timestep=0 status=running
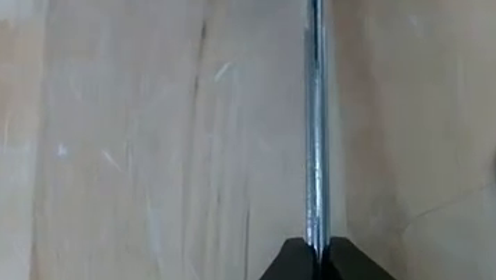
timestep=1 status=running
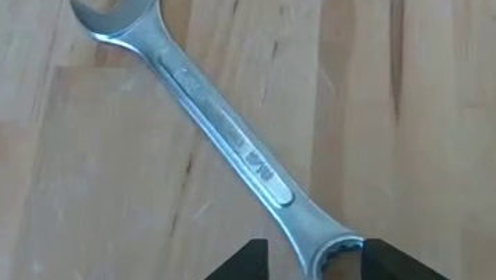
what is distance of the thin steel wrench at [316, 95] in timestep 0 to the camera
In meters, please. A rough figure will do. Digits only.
0.13
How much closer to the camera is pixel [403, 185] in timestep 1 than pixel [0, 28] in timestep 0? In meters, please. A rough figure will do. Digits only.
0.02
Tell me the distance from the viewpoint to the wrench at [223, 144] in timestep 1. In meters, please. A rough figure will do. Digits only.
0.14
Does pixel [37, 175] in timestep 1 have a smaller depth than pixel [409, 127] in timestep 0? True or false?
False
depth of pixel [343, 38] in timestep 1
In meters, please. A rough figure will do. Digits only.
0.15
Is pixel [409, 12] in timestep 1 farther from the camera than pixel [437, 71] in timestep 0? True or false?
True
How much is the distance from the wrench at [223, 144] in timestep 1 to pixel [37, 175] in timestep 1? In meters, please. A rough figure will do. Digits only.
0.06
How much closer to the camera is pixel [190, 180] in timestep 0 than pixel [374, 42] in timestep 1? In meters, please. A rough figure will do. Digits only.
0.02
